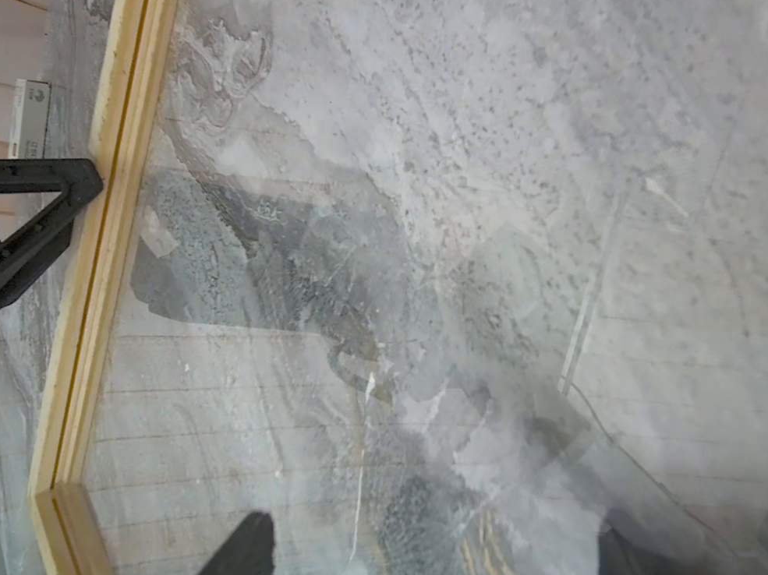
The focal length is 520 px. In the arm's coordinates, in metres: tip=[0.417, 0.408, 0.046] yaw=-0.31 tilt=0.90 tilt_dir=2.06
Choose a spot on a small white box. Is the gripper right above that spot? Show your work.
Small white box: at (30, 93)
Where the gripper would land: (509, 498)
Error right in the image: about -0.381 m
Error up in the image: about 0.179 m
Image right, in the arm's axes = (cos(yaw), sin(yaw)) = (cos(-0.31), sin(-0.31)) = (0.952, -0.305)
Image up, in the arm's axes = (-sin(yaw), cos(yaw)) = (0.305, 0.952)
Move = error right * image right + error up * image up = -0.381 * (0.952, -0.305) + 0.179 * (0.305, 0.952) = (-0.308, 0.287) m
New position = tip + move = (0.417, 0.408) + (-0.308, 0.287) = (0.109, 0.695) m
Distance to move = sqrt((-0.308)^2 + 0.287^2) = 0.421 m
Lined up (within 0.02 m)? 0.421 >= 0.02, so no
